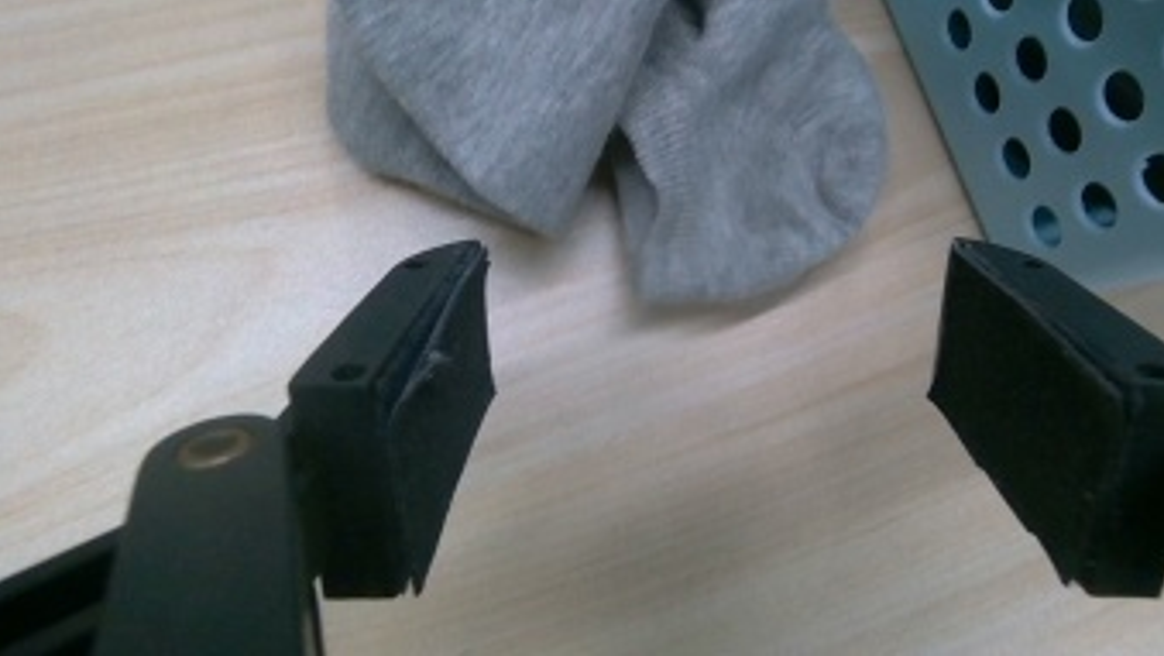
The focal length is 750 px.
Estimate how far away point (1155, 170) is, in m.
0.12
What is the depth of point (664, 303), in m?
0.16
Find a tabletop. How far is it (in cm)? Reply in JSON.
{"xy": [125, 176], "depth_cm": 14.7}
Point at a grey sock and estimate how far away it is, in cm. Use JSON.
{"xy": [602, 73], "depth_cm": 12.8}
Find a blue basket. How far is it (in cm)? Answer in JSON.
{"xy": [1121, 73], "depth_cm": 12.4}
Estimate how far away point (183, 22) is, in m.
0.16
